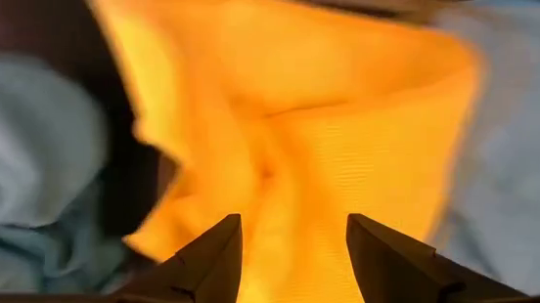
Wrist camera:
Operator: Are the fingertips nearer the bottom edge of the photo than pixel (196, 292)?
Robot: no
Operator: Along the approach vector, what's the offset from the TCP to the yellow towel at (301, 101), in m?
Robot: 0.067
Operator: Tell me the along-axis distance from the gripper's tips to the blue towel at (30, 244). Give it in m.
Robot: 0.110
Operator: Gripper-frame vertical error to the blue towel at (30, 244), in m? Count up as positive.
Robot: -0.073
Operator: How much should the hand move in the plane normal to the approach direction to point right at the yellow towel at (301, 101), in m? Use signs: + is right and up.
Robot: 0.007, 0.038
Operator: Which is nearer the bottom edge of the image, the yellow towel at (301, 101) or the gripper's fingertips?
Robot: the gripper's fingertips
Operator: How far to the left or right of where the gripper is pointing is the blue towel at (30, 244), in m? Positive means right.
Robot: -0.190
